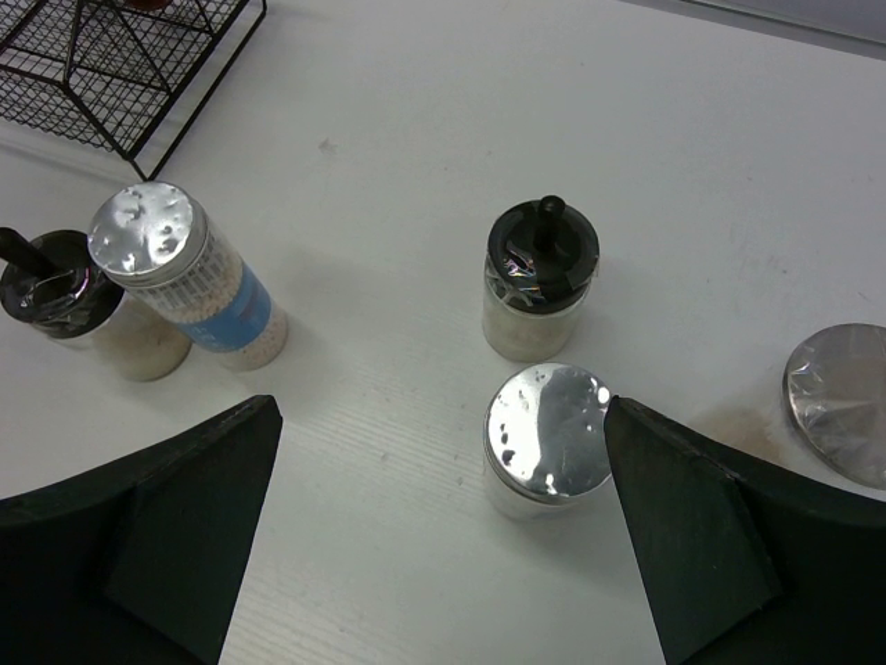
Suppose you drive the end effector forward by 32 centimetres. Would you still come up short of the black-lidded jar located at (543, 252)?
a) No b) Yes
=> a
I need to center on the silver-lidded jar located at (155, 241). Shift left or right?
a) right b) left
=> b
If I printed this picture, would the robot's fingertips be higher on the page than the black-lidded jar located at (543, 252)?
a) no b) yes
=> a
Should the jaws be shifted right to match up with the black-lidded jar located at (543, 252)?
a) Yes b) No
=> a
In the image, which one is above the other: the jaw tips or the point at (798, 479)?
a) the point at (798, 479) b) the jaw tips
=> b
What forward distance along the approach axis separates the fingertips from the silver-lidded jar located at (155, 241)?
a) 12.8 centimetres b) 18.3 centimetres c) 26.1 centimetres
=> a
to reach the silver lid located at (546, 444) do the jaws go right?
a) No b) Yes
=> b
